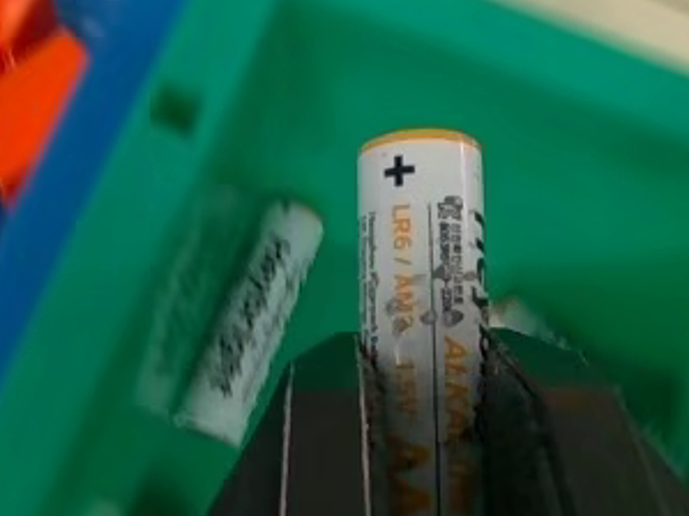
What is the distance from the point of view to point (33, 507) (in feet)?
0.323

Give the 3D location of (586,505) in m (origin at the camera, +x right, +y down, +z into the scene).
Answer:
(0.017, 0.017, 0.064)

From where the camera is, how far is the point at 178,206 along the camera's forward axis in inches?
4.45

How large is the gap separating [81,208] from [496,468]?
2.44 inches

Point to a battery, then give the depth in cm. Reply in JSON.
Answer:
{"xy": [422, 353], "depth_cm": 8.9}

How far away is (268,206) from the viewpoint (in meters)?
0.178

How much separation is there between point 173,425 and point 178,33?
7.8 cm

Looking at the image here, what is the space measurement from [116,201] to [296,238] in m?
0.072

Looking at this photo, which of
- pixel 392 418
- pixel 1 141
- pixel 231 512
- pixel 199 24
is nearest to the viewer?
pixel 231 512

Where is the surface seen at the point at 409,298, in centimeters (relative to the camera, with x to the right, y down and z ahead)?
(0.6, 0.4, 9.1)

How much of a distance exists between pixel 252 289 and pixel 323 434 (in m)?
0.105

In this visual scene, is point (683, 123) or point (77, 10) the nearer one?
point (683, 123)

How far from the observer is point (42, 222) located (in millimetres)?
114

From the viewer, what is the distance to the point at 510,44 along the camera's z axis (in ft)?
0.404

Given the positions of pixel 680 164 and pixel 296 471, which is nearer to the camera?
pixel 296 471

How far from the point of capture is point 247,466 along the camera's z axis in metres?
0.070

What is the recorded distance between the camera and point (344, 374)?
0.082 meters

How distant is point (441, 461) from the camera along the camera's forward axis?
8.5cm

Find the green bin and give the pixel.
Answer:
(667,272)
